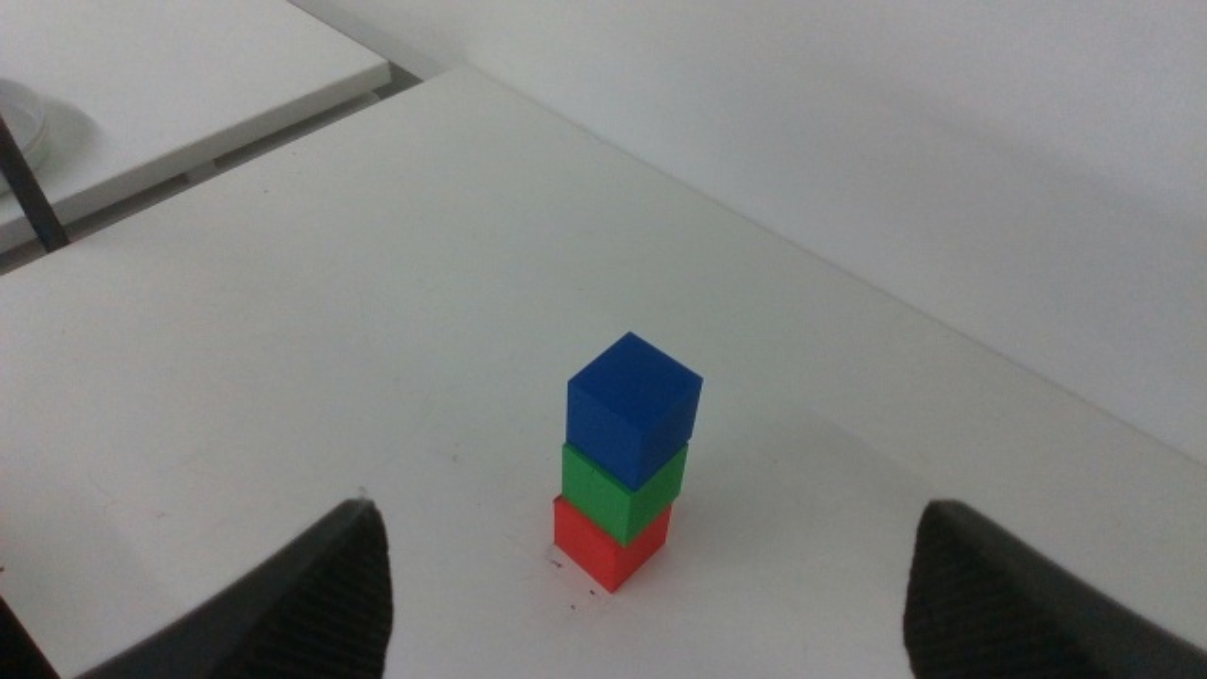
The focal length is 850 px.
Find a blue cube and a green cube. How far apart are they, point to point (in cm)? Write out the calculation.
Blue cube: at (634, 393), depth ≈ 42.3 cm
Green cube: at (623, 510), depth ≈ 45.4 cm
Offset across the image ≈ 6.4 cm
Depth offset = 45.4 - 42.3 = 3.1 cm
Distance = sqrt(offset across the image^2 + depth offset^2) = sqrt(6.4^2 + 3.1^2) = 7.1 cm
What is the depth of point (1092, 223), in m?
0.561
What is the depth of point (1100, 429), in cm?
62.7
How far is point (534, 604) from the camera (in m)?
0.504
